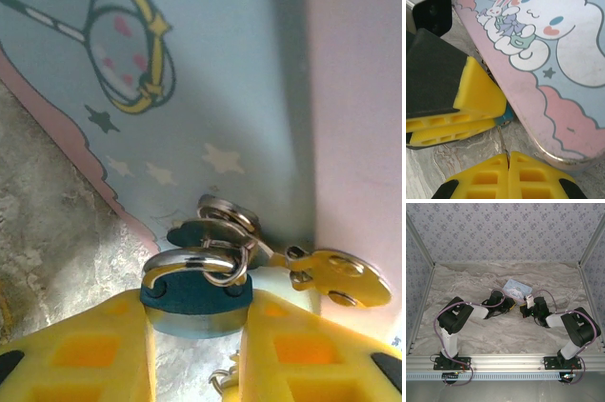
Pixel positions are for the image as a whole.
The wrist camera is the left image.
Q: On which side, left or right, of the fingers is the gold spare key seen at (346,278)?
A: Right.
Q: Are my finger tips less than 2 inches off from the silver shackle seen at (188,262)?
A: Yes.
